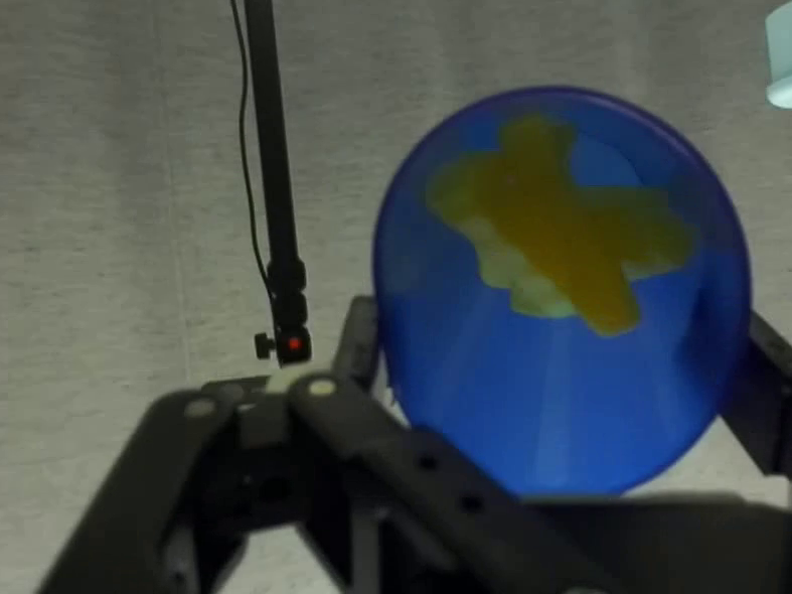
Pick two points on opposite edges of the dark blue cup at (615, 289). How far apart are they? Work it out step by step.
Physical span: about 7.3 cm
Endpoints: (378, 295), (750, 287)
Span in the image = sqrt((750 - 378)^2 + (295 - 287)^2) = 372 px
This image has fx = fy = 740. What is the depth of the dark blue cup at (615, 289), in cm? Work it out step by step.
Depth = focal length * physical span / span in the image = 740 * 7.3 / 372 = 14.5 cm
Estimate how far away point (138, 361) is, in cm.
98.4
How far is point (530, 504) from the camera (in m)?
0.096
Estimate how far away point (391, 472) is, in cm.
9.2
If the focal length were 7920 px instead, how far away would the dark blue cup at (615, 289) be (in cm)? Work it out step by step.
Depth = focal length * physical span / span in the image = 7920 * 7.3 / 372 = 155.4 cm
